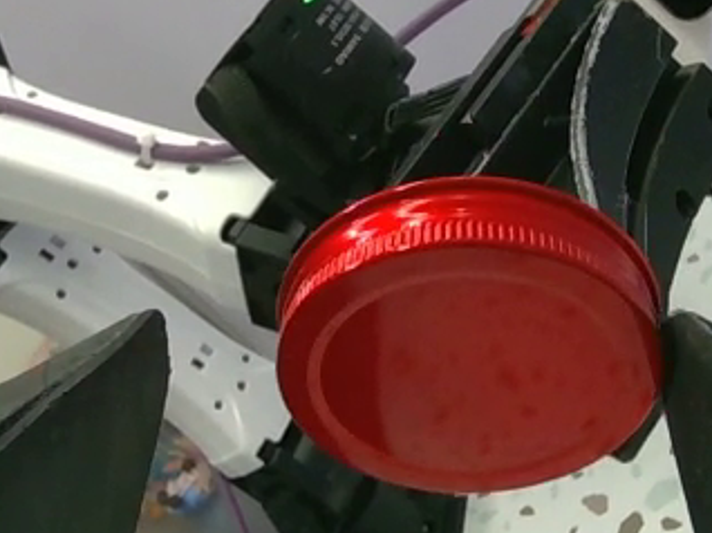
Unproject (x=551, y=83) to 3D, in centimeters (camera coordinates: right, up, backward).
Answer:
(5.0, 4.7, -22.1)

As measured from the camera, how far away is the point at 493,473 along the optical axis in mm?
154

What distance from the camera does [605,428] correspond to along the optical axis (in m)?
0.144

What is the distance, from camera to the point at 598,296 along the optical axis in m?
0.125

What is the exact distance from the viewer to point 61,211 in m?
0.412

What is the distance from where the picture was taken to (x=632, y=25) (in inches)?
8.51

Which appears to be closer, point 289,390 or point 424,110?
point 289,390

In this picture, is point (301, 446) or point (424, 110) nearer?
point (424, 110)

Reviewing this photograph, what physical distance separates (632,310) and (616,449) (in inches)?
1.30

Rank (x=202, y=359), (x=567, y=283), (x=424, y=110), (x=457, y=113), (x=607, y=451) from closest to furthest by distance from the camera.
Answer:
(x=567, y=283)
(x=607, y=451)
(x=457, y=113)
(x=424, y=110)
(x=202, y=359)

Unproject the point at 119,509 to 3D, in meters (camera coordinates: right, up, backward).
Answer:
(-0.033, -0.034, -0.129)

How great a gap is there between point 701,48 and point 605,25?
0.052 m

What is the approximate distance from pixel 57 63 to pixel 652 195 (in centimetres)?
67.9

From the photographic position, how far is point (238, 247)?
36.3cm

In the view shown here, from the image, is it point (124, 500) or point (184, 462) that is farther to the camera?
point (184, 462)

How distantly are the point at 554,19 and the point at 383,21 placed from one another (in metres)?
0.472

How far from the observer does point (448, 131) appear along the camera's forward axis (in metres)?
0.233

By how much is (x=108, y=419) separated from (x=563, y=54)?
0.495 feet

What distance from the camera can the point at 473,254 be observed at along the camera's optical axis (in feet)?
0.399

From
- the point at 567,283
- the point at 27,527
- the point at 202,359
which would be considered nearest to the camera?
the point at 27,527

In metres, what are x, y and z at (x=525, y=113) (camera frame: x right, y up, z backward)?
(0.043, 0.039, -0.219)

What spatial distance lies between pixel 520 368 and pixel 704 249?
0.530m

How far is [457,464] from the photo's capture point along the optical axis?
15.3 cm
